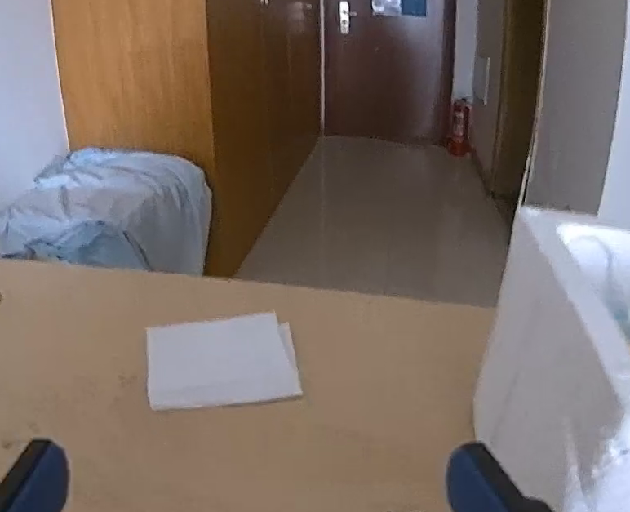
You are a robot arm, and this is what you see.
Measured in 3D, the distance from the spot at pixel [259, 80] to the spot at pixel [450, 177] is 5.3 ft.
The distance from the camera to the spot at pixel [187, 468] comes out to 1.0 ft.
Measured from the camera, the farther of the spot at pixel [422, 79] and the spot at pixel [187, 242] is the spot at pixel [422, 79].
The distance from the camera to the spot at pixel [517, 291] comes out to 0.9 ft.
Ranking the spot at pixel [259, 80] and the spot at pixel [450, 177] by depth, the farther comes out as the spot at pixel [450, 177].
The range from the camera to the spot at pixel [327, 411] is 1.2 ft.
